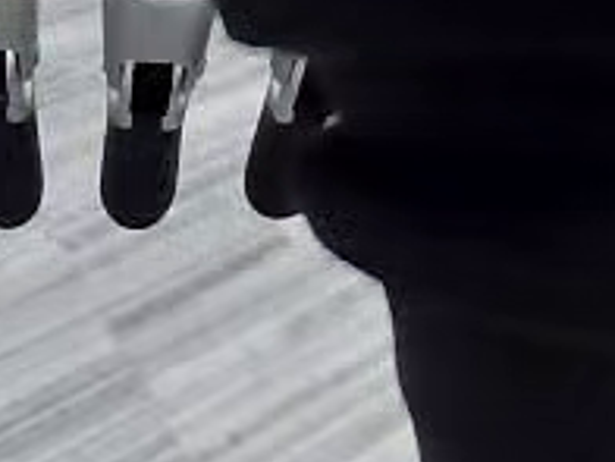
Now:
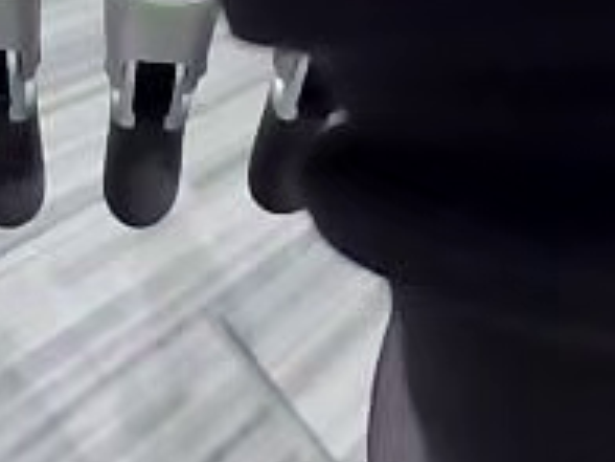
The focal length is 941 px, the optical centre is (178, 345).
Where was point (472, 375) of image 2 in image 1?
on the gripper
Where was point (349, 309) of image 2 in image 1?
out of view
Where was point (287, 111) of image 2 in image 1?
on the gripper
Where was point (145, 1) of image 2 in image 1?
on the gripper
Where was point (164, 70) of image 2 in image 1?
on the gripper
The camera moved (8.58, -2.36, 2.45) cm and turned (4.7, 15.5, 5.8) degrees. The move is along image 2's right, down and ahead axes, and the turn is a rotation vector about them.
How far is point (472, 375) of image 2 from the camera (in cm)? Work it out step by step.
Match in image 1: it moves with the camera, so can't triangulate
Depth by eye ≈ 5.8 cm
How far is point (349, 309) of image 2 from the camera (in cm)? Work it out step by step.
Match in image 1: out of view, so can't triangulate
Depth by eye ≈ 110.0 cm
